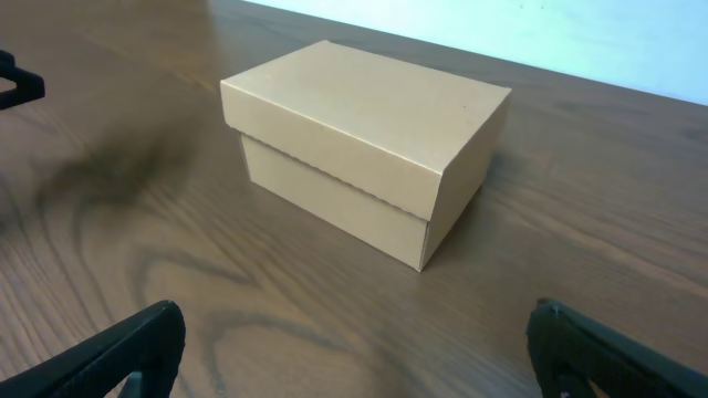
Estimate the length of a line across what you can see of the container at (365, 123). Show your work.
Real span: about 15.6 cm
Edge pixels: (309, 211), (390, 59)
Span in pixels = sqrt((390 - 309)^2 + (211 - 59)^2) = 172 px
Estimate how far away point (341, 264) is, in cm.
28.5
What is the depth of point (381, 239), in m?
0.28
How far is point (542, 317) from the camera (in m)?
0.09
